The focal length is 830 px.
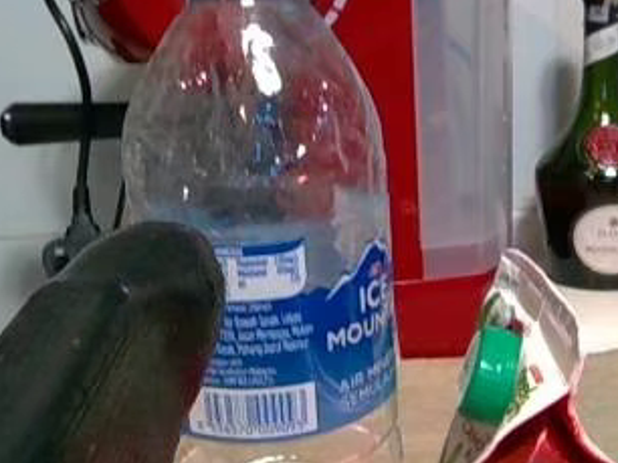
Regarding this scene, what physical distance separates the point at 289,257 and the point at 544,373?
0.300 feet

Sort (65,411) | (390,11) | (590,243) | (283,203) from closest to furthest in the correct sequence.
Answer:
(65,411) < (283,203) < (390,11) < (590,243)

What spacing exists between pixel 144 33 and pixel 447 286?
21.6cm

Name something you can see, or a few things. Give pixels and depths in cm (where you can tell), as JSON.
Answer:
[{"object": "green cap", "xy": [491, 375], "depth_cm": 23.1}, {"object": "clear water bottle", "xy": [275, 340]}]

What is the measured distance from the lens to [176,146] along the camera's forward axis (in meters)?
0.173

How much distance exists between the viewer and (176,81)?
0.575ft

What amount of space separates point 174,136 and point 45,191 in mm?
503

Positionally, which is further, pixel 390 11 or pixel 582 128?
pixel 582 128

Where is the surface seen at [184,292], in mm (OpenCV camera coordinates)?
(-13, 6, 88)

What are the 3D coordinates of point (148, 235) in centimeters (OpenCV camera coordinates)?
(-1.7, 0.0, 9.0)

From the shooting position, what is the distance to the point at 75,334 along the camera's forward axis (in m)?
0.071

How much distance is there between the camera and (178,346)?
0.087 m

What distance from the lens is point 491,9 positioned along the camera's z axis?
1.551ft

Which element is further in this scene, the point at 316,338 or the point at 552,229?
the point at 552,229

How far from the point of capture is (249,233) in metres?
0.169

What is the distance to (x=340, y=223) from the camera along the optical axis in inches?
6.90

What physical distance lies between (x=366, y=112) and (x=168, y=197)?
0.048 metres

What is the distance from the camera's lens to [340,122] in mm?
177
